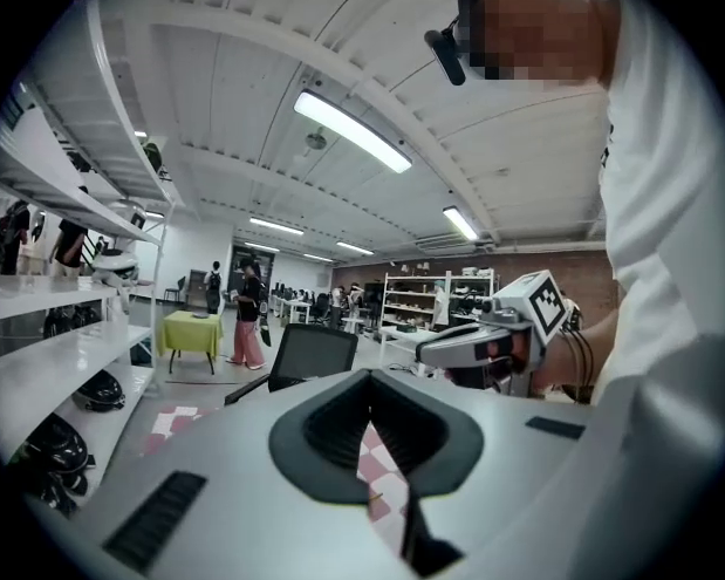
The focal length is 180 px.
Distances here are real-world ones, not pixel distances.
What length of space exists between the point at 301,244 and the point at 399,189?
3008mm

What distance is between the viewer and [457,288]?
3.77m

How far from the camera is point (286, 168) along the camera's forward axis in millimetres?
2186

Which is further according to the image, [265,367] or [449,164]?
[265,367]

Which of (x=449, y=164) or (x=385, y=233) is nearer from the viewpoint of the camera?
(x=449, y=164)

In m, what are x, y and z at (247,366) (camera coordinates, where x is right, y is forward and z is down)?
(-1.625, 2.154, 1.091)

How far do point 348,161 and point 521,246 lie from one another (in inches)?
144.07

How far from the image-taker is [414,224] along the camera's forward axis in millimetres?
3746

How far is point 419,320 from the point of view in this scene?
4.23 m

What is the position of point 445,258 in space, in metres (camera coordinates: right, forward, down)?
(2.221, 4.425, -0.840)

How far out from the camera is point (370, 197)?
288.1 cm

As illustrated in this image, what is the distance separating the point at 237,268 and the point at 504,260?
670.2cm

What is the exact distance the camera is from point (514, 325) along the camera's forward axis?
0.17m

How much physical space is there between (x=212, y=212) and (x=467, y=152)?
17.195 feet

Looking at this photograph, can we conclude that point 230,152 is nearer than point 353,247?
Yes

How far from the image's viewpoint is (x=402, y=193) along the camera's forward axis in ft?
8.67

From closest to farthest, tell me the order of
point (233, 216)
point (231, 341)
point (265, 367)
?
point (265, 367) < point (231, 341) < point (233, 216)

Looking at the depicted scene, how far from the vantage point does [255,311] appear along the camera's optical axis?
2165 millimetres

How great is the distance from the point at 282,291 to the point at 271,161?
327.4cm

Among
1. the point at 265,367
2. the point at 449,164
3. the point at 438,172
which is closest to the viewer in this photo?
the point at 449,164

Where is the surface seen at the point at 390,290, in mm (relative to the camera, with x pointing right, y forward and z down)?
(805, 5013, 1)

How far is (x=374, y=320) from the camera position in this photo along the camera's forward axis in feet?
16.48

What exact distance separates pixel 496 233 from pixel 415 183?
2.19 metres
